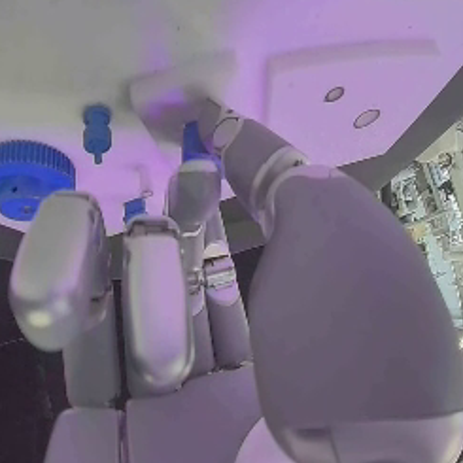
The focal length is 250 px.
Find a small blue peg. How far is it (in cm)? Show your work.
Pixel: (97, 121)
Endpoints: (96, 104), (96, 163)
Span in pixels = 163 − 104 = 59 px
Real span ≈ 2.3 cm
Distance = focal length × real span / span in pixels = 250 × 2.3 / 59 = 9.7 cm
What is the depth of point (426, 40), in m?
0.123
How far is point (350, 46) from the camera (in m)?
0.118
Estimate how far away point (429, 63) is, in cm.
13.4
